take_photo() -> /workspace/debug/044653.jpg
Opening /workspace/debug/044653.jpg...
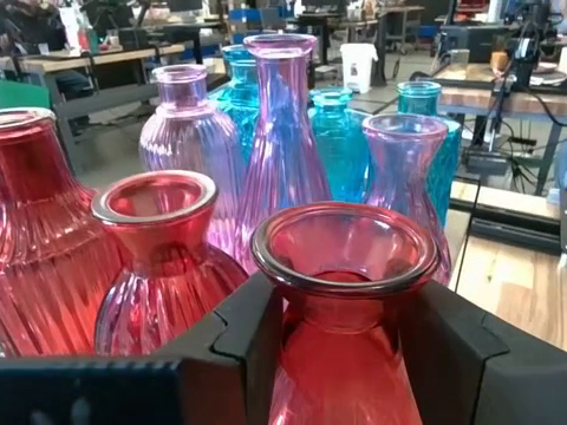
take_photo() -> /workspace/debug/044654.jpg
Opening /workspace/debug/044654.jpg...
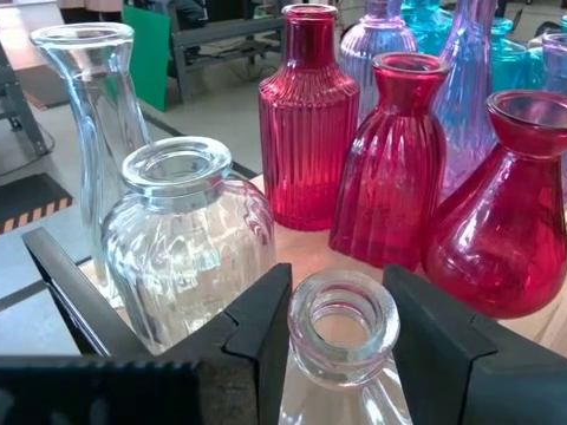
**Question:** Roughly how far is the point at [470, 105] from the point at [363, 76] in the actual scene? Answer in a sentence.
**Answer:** The 3D distance between the point at [470, 105] and the point at [363, 76] comes to 7.9 centimetres.

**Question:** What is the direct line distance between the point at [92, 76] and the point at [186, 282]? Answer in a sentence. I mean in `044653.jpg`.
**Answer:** The segment joining the point at [92, 76] and the point at [186, 282] has a length of 353.8 centimetres.

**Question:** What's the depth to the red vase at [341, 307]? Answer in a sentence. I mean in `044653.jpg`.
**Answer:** In camera coordinates, the red vase at [341, 307] has a depth of 7.9 centimetres.

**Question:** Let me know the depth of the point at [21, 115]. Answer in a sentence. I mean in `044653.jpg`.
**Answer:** The point at [21, 115] is at a depth of 14.1 centimetres.

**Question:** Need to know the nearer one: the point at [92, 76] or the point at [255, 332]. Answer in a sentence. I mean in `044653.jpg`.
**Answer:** Of the two, the point at [92, 76] and the point at [255, 332], the one nearest the camera is the point at [255, 332].

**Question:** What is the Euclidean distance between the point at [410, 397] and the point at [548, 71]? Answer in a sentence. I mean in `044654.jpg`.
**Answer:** From the point at [410, 397] to the point at [548, 71] it is 21.6 centimetres.

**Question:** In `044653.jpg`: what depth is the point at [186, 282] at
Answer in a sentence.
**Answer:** The point at [186, 282] is at a depth of 11.5 centimetres.

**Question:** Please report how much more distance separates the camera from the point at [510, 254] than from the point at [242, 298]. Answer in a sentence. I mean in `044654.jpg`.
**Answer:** The additional distance from the camera to the point at [510, 254], beyond the point at [242, 298], is 8.4 centimetres.

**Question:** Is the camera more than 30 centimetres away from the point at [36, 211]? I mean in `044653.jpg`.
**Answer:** No

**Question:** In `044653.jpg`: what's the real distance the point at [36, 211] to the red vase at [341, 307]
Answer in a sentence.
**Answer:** In the real scene, the point at [36, 211] and the red vase at [341, 307] are separated by 11.7 centimetres, point to point.

